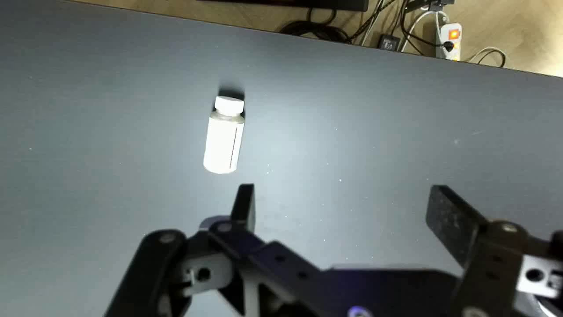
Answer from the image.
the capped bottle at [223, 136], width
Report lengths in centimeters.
5.0 cm
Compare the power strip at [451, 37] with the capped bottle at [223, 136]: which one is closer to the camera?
the capped bottle
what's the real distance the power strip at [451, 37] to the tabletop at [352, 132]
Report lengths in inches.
39.1 in
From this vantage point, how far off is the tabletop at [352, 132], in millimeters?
513 mm
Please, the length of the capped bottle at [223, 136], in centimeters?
11.4 cm
